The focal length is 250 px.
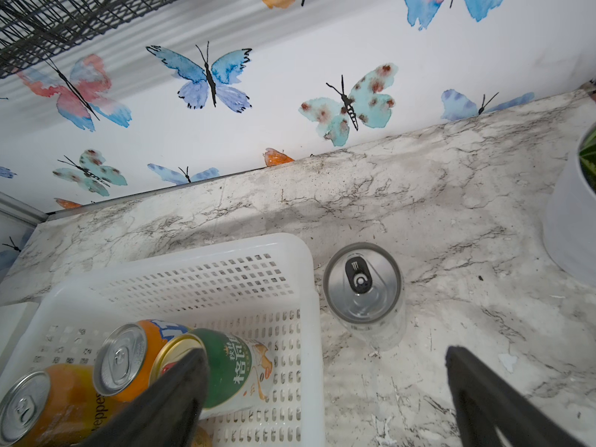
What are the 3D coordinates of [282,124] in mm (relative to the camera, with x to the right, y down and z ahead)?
(-23, -153, 421)

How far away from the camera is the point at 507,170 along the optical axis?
0.307 m

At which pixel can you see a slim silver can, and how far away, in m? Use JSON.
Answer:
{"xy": [364, 286], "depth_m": 0.165}

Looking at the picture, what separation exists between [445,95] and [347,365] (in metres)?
0.374

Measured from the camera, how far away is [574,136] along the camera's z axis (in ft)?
0.968

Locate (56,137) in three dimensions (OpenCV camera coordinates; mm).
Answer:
(-431, -144, 493)

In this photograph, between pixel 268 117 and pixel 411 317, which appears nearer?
pixel 411 317

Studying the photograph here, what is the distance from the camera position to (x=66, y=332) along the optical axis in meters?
0.321

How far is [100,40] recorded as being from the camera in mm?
357

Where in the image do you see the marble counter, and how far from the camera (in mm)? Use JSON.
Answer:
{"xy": [464, 193], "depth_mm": 314}

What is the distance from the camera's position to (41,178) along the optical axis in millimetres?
585

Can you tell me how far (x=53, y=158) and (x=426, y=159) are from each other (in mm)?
692

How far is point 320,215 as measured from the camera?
380mm

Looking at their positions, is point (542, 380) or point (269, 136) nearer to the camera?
point (542, 380)

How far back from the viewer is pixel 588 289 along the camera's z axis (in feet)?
0.731

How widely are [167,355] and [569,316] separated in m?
0.371

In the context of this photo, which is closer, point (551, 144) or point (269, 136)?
point (551, 144)

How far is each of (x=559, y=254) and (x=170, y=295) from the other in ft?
1.450

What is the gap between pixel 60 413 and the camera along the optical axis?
0.246 m
